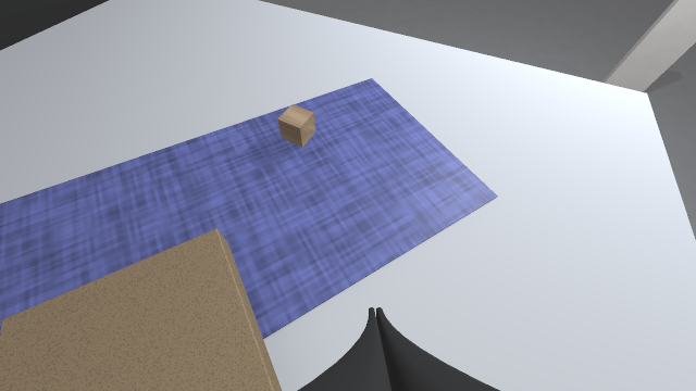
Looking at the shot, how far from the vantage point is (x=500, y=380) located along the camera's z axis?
17.3 cm

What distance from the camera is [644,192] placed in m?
0.261

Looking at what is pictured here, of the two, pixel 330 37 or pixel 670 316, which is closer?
pixel 670 316

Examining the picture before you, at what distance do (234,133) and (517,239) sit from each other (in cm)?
27.9

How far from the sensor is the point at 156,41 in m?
0.374

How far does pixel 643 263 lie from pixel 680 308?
0.035m

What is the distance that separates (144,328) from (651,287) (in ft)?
1.150

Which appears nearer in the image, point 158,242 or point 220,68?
point 158,242

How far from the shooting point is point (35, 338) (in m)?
0.153

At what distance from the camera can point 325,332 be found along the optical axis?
7.26 inches

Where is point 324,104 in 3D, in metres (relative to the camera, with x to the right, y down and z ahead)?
(-0.026, -0.102, 0.312)

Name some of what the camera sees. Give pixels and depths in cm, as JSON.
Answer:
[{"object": "box", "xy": [144, 330], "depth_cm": 15.7}, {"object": "block", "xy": [297, 125], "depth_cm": 25.6}]

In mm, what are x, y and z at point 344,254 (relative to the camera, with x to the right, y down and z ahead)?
(-3, 46, 214)

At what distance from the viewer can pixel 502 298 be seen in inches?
7.93

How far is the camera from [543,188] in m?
0.259

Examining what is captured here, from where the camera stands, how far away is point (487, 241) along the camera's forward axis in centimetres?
22.6

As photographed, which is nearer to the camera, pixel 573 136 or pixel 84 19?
pixel 573 136

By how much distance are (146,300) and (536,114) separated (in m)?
0.403
